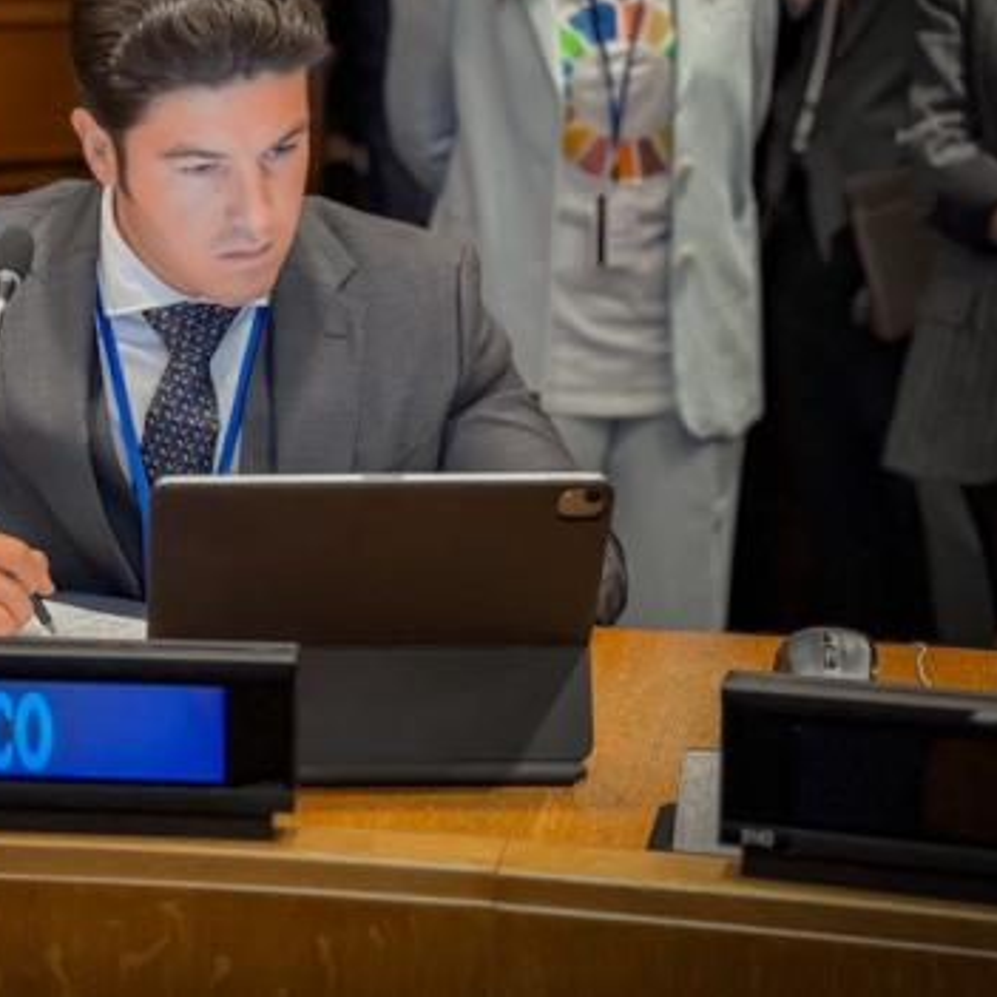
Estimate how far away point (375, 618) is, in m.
3.887
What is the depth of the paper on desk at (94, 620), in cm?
444.5
